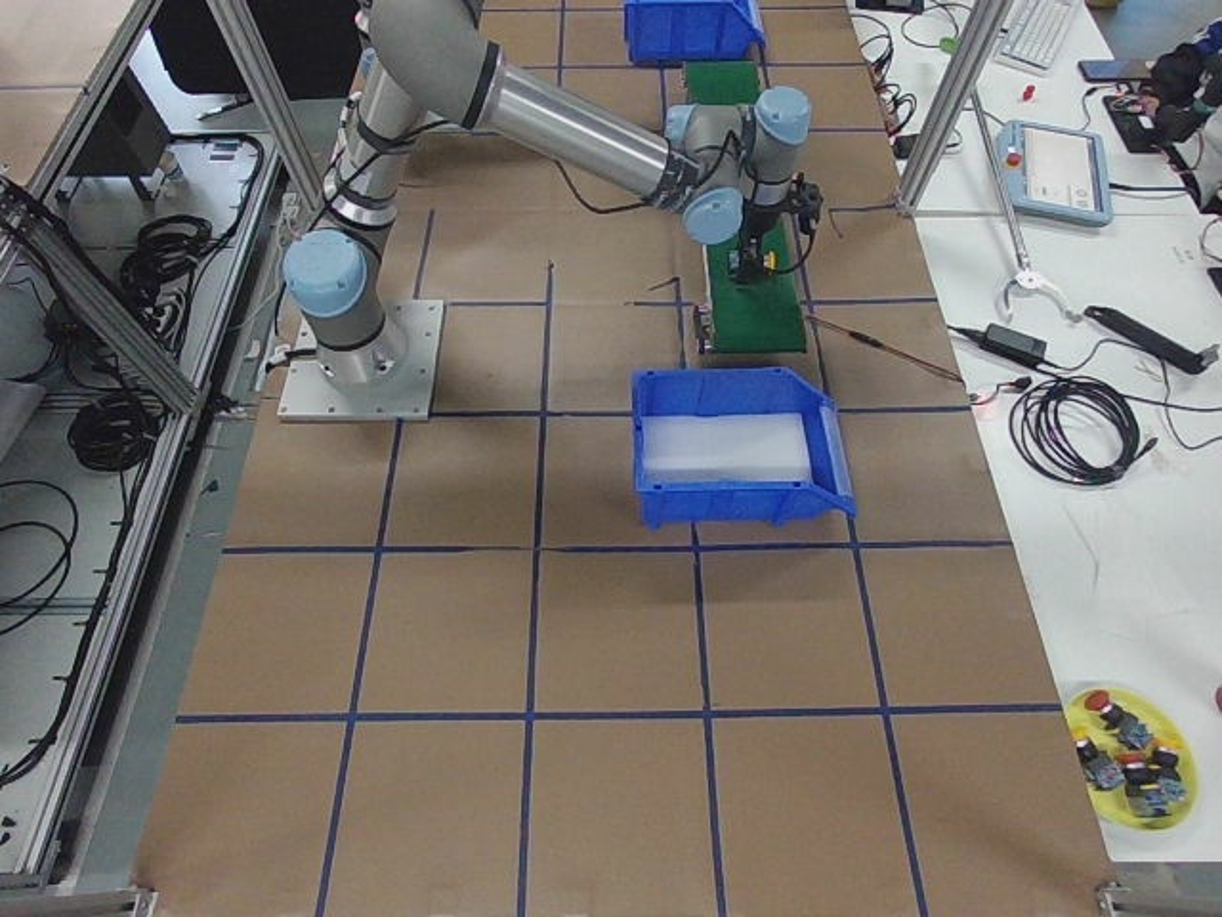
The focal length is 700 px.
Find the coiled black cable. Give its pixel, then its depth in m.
(1035, 423), 1.244 m
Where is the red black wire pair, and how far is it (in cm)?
(869, 342), 124.4 cm
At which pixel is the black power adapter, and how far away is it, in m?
(1005, 339), 1.327 m
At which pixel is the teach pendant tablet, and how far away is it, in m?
(1058, 172), 1.527 m
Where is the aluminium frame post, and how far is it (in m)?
(978, 39), 1.099 m
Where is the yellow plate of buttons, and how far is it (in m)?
(1138, 768), 0.950 m
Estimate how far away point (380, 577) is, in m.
1.044
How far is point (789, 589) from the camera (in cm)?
102.7
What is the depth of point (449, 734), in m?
0.934
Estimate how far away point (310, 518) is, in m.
1.089
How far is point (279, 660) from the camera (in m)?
0.981
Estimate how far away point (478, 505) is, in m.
1.099
